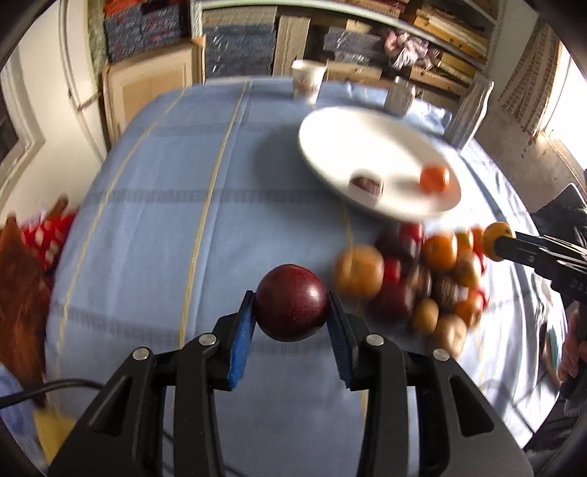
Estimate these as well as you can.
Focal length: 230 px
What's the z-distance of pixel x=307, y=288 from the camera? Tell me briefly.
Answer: It's roughly 0.107 meters from the lens.
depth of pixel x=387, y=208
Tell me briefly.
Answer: I'd say 0.212 meters.
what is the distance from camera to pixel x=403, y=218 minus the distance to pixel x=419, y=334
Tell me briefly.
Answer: Approximately 0.043 meters.
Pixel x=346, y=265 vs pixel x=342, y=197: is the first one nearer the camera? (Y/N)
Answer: Y
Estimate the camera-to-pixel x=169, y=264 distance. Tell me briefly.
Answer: 0.201 meters from the camera.
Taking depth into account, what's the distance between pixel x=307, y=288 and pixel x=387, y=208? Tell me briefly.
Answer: Roughly 0.149 meters in a straight line.
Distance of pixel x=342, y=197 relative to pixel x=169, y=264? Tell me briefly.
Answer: That's roughly 0.208 meters.
